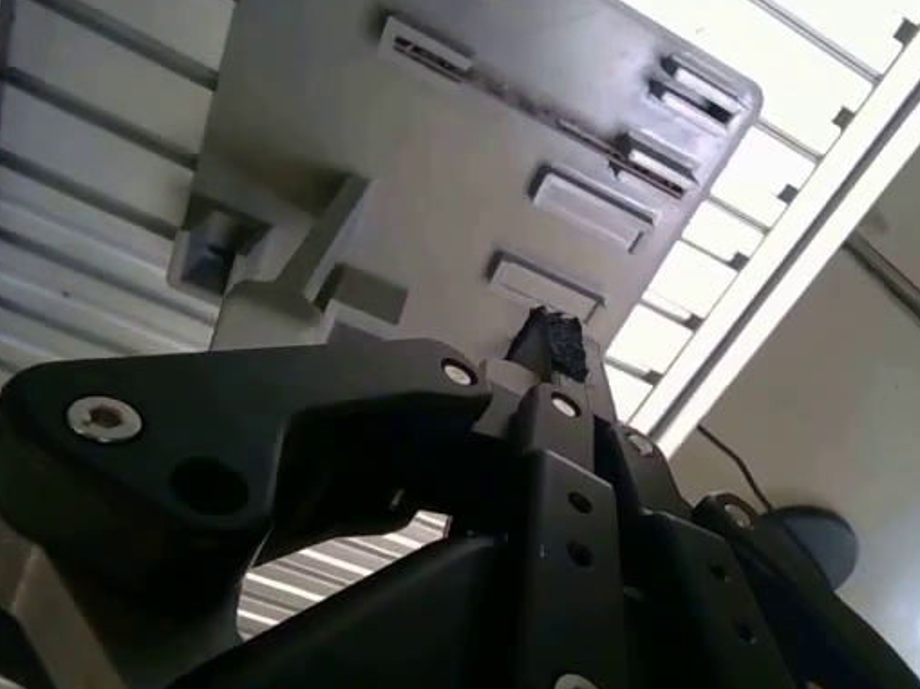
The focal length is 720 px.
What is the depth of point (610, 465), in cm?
11.8
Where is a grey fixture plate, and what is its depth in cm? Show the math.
Location: (322, 103)
Opposite edges: (228, 45), (681, 229)
Apparent size = sqrt((681 - 228)^2 + (229 - 45)^2) = 489 px
Physical size ≈ 21.6 cm
Depth = focal length * physical size / apparent size = 720 * 21.6 / 489 = 31.8 cm
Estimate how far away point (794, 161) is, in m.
0.335
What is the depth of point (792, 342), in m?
1.320
